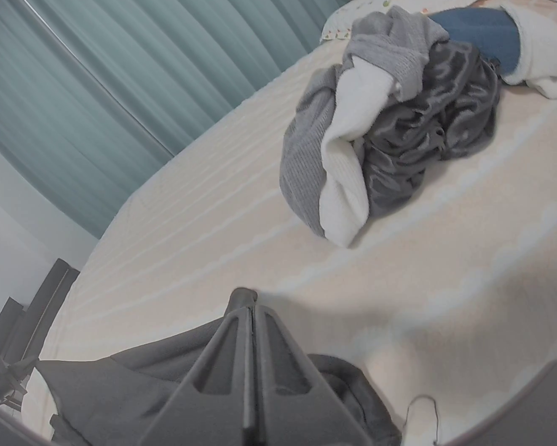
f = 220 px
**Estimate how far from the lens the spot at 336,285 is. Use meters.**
Approximately 0.193 m.

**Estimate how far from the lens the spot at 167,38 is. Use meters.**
Approximately 0.956 m.

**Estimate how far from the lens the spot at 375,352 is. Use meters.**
Approximately 0.143 m.

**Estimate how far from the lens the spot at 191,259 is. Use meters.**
Approximately 0.346 m.

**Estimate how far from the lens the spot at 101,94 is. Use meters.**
Approximately 1.108 m.

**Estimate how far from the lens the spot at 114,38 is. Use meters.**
Approximately 0.873 m.

